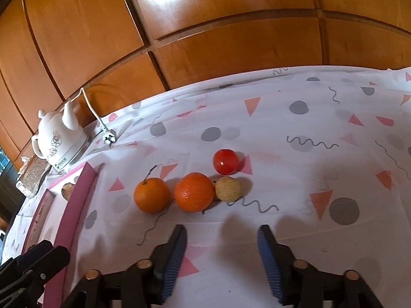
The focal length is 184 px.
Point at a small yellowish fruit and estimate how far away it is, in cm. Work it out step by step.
Location: (228, 188)
Opposite edges: (215, 192), (241, 186)
Apparent span = sqrt((241 - 215)^2 + (192 - 186)^2) = 27 px
Actual span ≈ 2.4 cm
Depth = focal length * actual span / apparent span = 184 * 2.4 / 27 = 16.4 cm
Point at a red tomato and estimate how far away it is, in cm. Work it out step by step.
Location: (224, 160)
Opposite edges: (212, 162), (239, 162)
Apparent span = 239 - 212 = 27 px
Actual span ≈ 2.8 cm
Depth = focal length * actual span / apparent span = 184 * 2.8 / 27 = 19.1 cm
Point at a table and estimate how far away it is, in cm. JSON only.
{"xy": [329, 138], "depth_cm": 19.9}
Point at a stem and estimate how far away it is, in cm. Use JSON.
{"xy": [150, 172], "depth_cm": 24.3}
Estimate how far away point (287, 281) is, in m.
0.067
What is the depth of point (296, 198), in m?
0.160
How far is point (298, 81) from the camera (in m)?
0.302
